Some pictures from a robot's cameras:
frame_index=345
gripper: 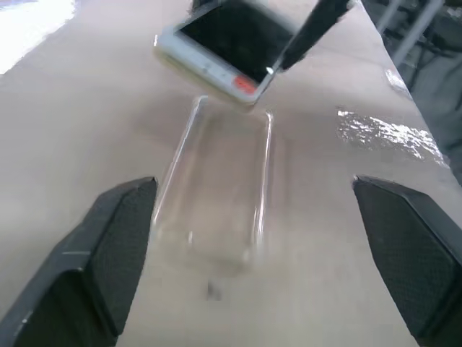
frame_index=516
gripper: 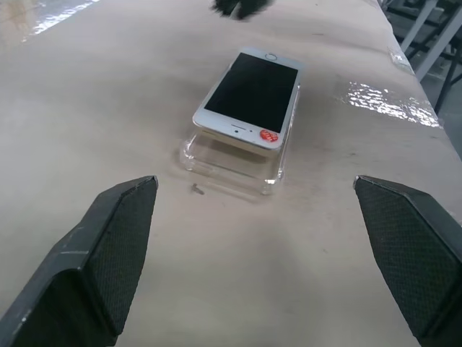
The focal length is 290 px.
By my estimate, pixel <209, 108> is 173 millimetres from the camera.
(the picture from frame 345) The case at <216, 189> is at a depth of 171 millimetres.
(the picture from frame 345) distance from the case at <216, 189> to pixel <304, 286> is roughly 72 millimetres
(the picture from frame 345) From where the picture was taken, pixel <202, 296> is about 129 millimetres away.
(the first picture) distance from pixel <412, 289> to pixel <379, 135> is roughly 198 millimetres
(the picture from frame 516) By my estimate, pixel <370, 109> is 238 millimetres from the camera.
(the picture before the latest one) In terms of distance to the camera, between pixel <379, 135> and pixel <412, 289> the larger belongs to pixel <379, 135>.
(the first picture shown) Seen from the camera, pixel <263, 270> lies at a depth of 143 millimetres.
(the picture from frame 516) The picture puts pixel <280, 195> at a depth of 157 millimetres.
